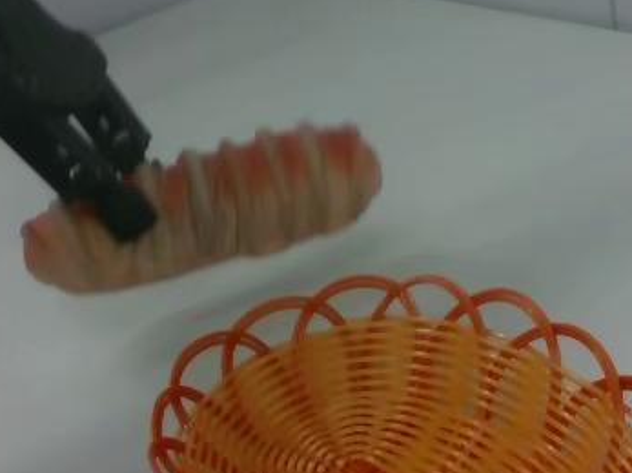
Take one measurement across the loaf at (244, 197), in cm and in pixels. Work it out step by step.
True size ~ 14.0 cm
Edge pixels: (25, 255), (379, 163)
Size in pixels = sqrt((379 - 25)**2 + (255 - 163)**2) = 366 px
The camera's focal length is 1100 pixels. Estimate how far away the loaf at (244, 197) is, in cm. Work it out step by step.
Depth = focal length * true size / size in pixels = 1100 * 14.0 / 366 = 42.1 cm
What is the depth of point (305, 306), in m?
0.423
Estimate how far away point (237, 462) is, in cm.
34.4
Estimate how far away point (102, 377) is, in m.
0.454
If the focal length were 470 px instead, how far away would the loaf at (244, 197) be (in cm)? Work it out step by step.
Depth = focal length * true size / size in pixels = 470 * 14.0 / 366 = 18.0 cm
